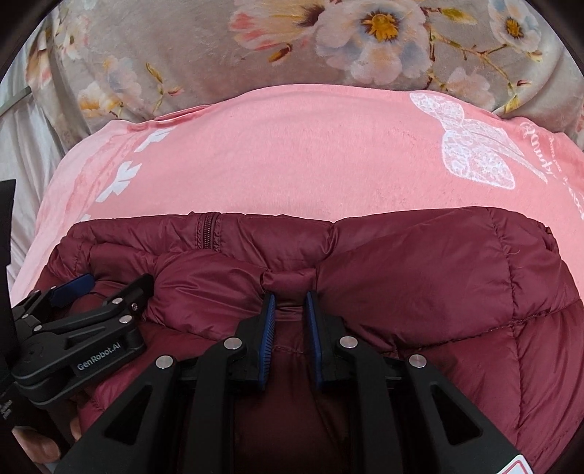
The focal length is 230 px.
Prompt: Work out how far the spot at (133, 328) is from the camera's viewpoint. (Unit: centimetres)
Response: Depth: 8.8 centimetres.

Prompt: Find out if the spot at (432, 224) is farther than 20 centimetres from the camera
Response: nope

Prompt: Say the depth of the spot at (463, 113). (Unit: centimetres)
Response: That's 26.9 centimetres.

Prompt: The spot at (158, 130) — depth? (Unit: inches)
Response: Roughly 16.2 inches from the viewpoint.

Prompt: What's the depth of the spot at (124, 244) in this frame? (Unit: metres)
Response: 0.151 metres from the camera.

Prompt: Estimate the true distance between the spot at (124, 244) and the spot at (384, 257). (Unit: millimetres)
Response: Somewhere around 192 millimetres.

